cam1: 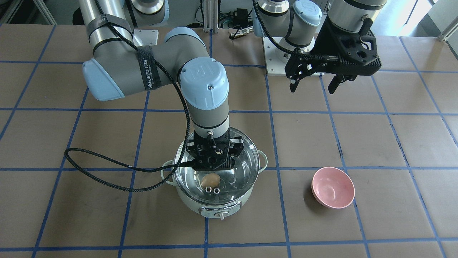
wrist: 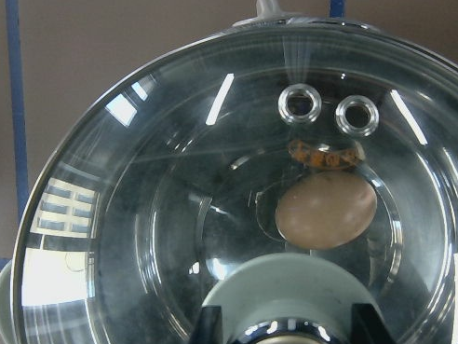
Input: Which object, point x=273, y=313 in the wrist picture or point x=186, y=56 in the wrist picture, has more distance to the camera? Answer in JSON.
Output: {"value": "point x=186, y=56 in the wrist picture"}
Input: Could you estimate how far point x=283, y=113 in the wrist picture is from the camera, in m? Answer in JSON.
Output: {"value_m": 0.228}
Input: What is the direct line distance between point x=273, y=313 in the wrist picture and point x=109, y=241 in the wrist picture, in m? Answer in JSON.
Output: {"value_m": 0.117}
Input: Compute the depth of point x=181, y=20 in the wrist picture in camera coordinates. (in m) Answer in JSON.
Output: {"value_m": 0.315}
